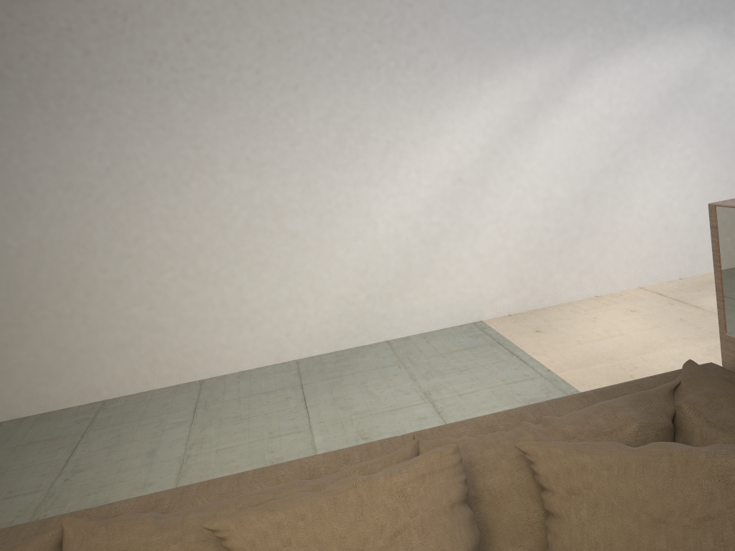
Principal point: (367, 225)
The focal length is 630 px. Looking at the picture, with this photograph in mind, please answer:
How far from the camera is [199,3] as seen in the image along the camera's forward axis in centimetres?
368

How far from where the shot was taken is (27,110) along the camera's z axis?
11.8ft

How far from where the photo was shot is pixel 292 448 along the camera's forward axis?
2.82 meters

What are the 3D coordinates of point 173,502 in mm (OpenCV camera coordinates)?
(-395, 564, 1292)

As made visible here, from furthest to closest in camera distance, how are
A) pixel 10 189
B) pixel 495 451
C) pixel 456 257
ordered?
1. pixel 456 257
2. pixel 10 189
3. pixel 495 451

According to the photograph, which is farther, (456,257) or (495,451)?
(456,257)

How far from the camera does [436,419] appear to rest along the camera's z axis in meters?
2.87

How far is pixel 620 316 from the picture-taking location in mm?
3849

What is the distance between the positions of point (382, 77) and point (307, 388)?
190cm

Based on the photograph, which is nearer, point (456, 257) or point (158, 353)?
point (158, 353)

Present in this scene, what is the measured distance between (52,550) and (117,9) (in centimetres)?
317

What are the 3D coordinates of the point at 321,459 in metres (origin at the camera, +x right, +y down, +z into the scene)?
(-0.10, 0.51, 1.37)

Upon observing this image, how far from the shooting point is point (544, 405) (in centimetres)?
145

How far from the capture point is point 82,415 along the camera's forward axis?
362 cm

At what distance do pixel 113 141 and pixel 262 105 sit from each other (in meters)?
0.89

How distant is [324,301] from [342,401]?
2.88 ft

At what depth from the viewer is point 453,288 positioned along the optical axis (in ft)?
13.6

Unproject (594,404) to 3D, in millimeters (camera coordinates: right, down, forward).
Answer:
(494, 389, 1380)

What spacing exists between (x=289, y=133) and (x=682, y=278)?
9.41ft

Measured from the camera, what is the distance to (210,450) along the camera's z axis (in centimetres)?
292

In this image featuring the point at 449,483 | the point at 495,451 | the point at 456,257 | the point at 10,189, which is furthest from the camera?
the point at 456,257

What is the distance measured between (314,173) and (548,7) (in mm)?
1834

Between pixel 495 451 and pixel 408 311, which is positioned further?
pixel 408 311
